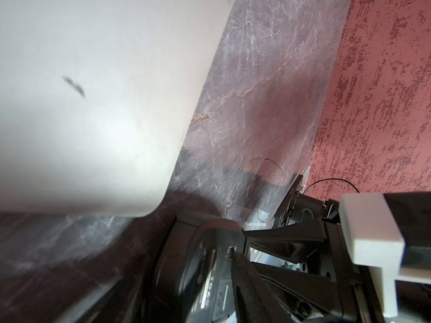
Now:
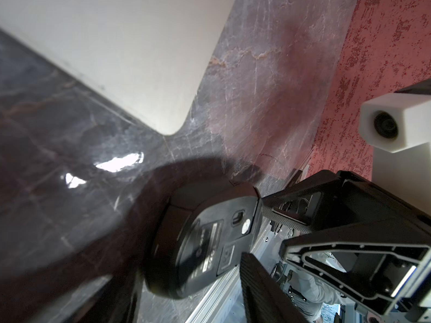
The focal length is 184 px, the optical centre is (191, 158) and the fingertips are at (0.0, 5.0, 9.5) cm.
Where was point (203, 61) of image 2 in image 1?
[179, 136]
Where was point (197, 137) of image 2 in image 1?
[183, 190]
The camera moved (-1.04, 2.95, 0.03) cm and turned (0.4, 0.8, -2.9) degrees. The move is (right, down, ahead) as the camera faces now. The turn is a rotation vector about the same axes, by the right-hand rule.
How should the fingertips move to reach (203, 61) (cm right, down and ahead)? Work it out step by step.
Same point in image 1: (179, 136)
Lens distortion: small
Without the rotation = (179, 136) rotated by (-0.4, -0.8, 2.9) degrees = (178, 137)
Disparity in y = 137 - 61 = 76 px
Pixels from centre = 137 - 158 = -21 px
Depth = (focal length * move down - pixels from centre * move ahead) / disparity = (184 * 2.95 - (-21) * 0.03) / 76 = (542.8 - (-0.63)) / 76 = 543.43 / 76 = 7.2 cm
Right of the camera: about 0.4 cm
Down from the camera: about -3.6 cm
Offset = (right, down, depth) - fingertips = (0.4, -3.6, 7.2) - (0.0, 5.0, 9.5) = (0.4, -8.6, -2.3) cm
Between the fingers? no
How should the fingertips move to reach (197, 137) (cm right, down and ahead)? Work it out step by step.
Same point in image 1: (183, 190)
Lens distortion: small
Without the rotation = (183, 190) rotated by (-0.4, -0.8, 2.9) degrees = (179, 191)
Disparity in y = 191 - 137 = 54 px
Pixels from centre = 191 - 158 = 33 px
Depth = (focal length * move down - pixels from centre * move ahead) / disparity = (184 * 2.95 - 33 * 0.03) / 54 = (542.8 - 0.99) / 54 = 541.81 / 54 = 10.0 cm
Right of the camera = (x - centre x) * depth / focal length = (197 - 191) * 10.0 / 184 = 0.3 cm
Down from the camera = (y - centre y) * depth / focal length = (137 - 158) * 10.0 / 184 = -1.1 cm
Offset = (right, down, depth) - fingertips = (0.3, -1.1, 10.0) - (0.0, 5.0, 9.5) = (0.3, -6.1, 0.5) cm
Between the fingers? no
